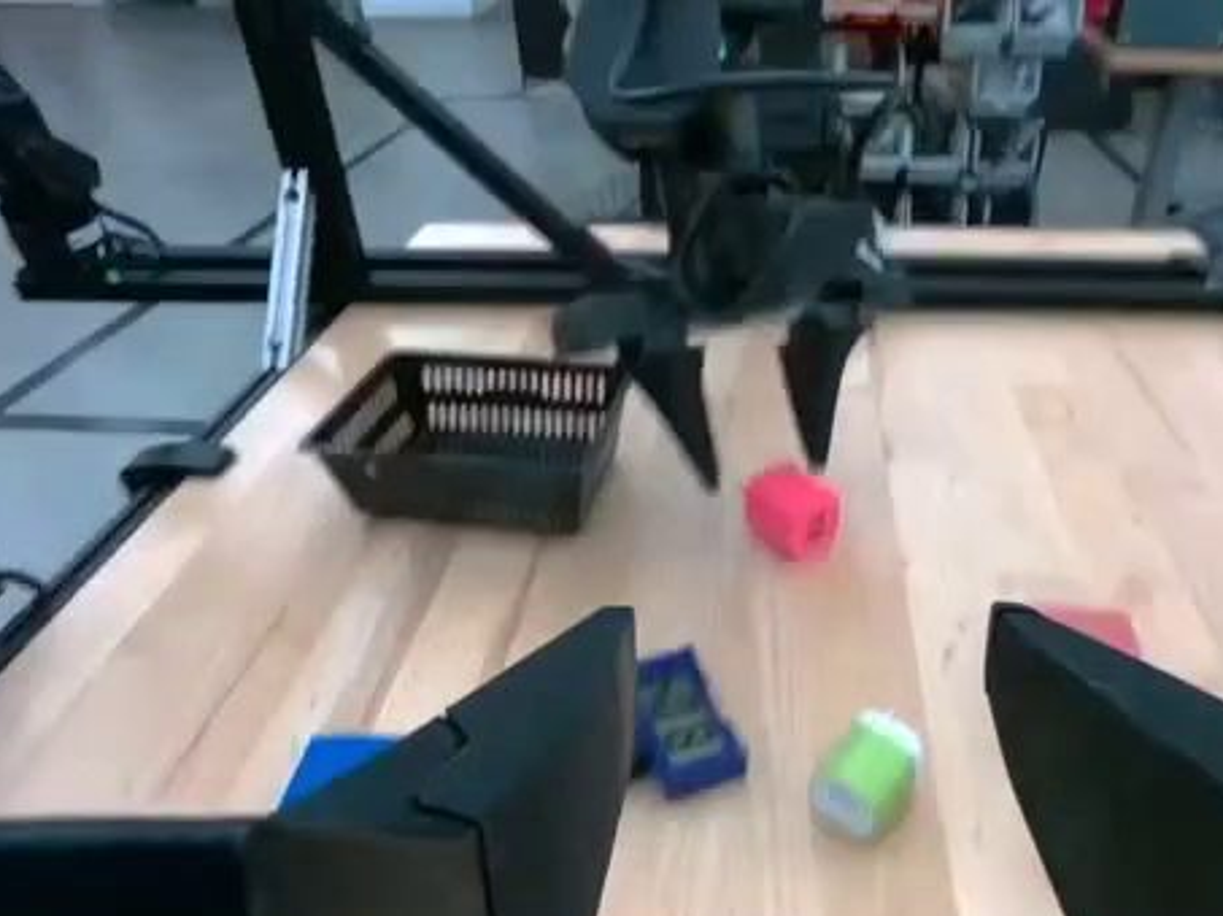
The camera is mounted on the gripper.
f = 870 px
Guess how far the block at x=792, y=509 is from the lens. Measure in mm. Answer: 438mm
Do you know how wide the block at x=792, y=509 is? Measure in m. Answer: 0.050m
